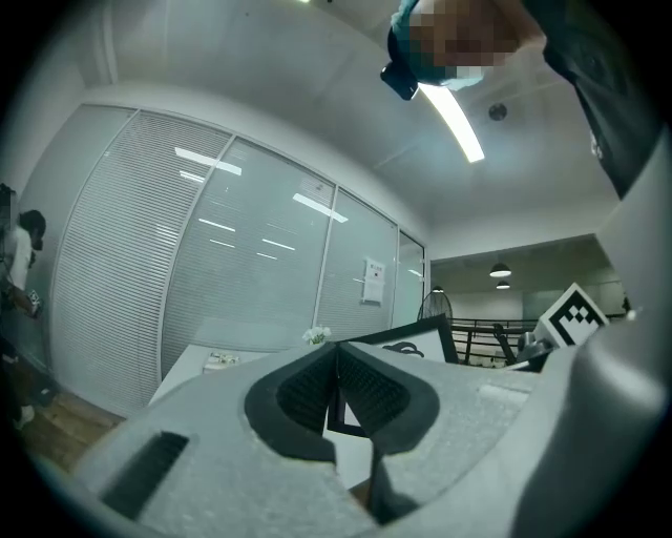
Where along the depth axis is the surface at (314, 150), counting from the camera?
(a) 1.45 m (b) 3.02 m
a

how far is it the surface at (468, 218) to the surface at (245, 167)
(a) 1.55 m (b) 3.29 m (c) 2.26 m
b

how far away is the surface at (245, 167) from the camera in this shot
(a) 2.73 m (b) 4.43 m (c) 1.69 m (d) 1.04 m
d

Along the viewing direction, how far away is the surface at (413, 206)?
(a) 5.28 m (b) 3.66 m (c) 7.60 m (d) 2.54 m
d

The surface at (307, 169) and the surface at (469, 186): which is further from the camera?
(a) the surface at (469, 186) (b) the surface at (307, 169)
a

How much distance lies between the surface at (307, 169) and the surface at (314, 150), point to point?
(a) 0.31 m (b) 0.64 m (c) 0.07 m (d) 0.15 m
a

